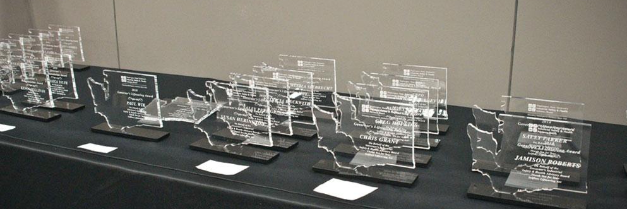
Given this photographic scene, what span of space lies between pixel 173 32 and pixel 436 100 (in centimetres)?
259

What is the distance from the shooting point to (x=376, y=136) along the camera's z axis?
6.01 feet

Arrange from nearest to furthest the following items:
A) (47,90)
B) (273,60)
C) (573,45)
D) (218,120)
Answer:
(218,120), (47,90), (573,45), (273,60)

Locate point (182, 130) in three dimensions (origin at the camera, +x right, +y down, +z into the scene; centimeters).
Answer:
(-50, 10, 234)

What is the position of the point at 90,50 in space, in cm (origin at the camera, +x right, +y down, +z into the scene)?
(-187, -45, 506)

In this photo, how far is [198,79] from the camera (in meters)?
3.27

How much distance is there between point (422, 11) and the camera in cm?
353

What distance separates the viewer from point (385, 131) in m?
1.81

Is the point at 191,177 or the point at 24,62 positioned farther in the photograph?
the point at 24,62

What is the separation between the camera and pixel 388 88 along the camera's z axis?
2.09m

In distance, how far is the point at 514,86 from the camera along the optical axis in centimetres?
346

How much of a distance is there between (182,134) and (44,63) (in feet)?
2.27

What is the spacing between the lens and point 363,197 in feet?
5.51

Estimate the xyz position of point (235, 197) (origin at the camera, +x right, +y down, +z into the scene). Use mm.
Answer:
(-224, 266, 1744)

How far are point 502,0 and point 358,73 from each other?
3.26ft

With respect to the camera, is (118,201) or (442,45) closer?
(118,201)

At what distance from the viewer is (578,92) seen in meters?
3.34

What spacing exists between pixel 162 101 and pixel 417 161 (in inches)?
49.3

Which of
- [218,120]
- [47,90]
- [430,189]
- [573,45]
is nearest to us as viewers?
[430,189]

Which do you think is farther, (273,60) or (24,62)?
(273,60)

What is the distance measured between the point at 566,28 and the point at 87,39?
3567 mm

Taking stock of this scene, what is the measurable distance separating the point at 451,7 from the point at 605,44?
2.67ft

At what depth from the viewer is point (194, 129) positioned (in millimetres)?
2348
